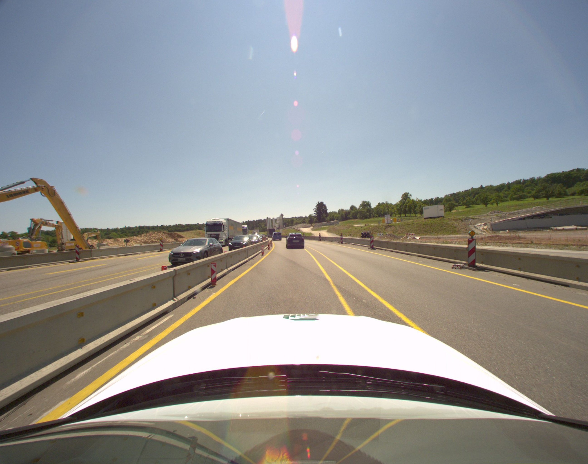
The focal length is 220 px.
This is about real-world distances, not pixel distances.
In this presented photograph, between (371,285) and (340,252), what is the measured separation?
428 inches

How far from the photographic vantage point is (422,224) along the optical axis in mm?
52405

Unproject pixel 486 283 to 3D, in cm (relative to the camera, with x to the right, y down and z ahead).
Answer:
(521, 146, 608)

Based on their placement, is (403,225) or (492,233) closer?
(492,233)

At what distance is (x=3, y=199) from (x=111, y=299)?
2528 cm

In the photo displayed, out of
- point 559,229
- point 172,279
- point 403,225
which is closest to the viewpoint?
point 172,279

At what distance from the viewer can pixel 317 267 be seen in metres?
9.52

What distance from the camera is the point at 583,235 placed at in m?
27.5

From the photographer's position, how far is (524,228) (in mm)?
43286

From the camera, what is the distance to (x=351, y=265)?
9.96 m

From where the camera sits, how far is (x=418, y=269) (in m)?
8.75

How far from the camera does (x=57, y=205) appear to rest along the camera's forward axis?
21.3m

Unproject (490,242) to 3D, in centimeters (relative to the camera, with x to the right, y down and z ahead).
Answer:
(2317, 136, 2655)

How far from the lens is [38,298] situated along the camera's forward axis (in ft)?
19.4

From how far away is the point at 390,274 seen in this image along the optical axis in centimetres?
780

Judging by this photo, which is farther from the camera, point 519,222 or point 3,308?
point 519,222

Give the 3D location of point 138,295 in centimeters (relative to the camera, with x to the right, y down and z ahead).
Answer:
(-269, 107, 370)

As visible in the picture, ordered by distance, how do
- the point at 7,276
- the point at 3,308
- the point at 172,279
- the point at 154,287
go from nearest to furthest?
the point at 154,287 < the point at 172,279 < the point at 3,308 < the point at 7,276

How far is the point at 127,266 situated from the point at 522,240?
135ft

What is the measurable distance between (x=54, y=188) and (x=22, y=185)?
2409mm

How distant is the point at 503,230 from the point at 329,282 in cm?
5407

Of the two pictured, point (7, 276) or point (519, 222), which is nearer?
point (7, 276)

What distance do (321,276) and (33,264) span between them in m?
17.8
